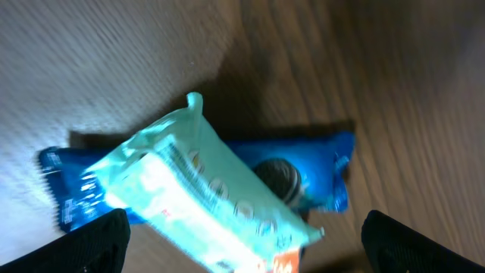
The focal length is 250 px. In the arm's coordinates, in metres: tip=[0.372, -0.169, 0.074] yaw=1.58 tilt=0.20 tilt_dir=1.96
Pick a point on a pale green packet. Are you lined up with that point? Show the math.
Pale green packet: pixel (172, 174)
Going straight down, the gripper lands at: (229, 176)
Offset right in the image ≈ -0.027 m
Offset up in the image ≈ 0.008 m
Image right, in the arm's axes = (cos(yaw), sin(yaw)) = (cos(1.58), sin(1.58)) = (-0.009, 1.000)
Image up, in the arm's axes = (-sin(yaw), cos(yaw)) = (-1.000, -0.009)
Move = offset right × image right + offset up × image up = -0.027 × (-0.009, 1.000) + 0.008 × (-1.000, -0.009) = (-0.008, -0.027) m
Target = tip + move = (0.372, -0.169) + (-0.008, -0.027) = (0.364, -0.196) m
Length of the move = √((-0.008)² + (-0.027)²) = 0.028 m
Lined up (within 0.02 m)? 0.028 ≥ 0.02, so no
